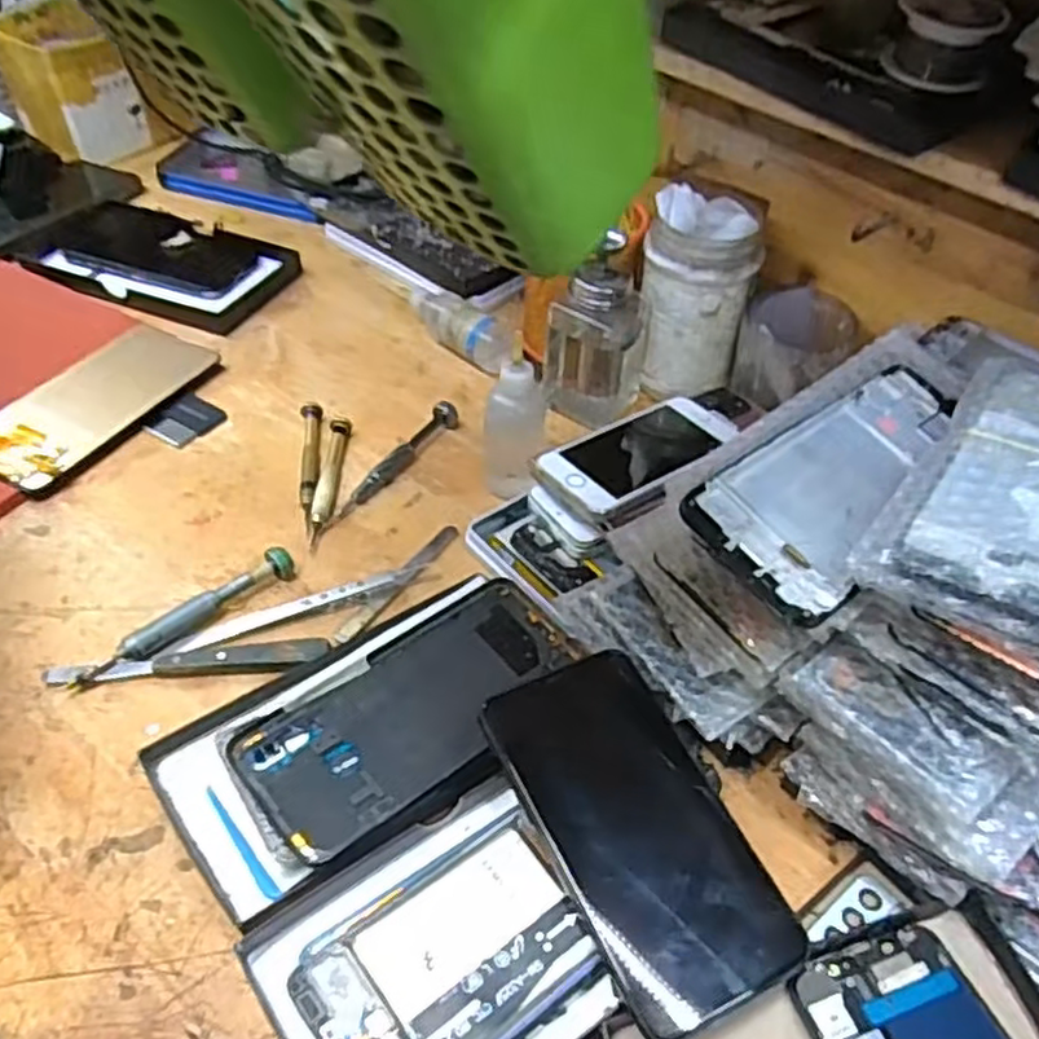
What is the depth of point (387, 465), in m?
0.545
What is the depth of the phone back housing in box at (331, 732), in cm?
40.6
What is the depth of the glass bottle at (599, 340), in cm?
57.5
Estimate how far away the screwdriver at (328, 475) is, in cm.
53.6
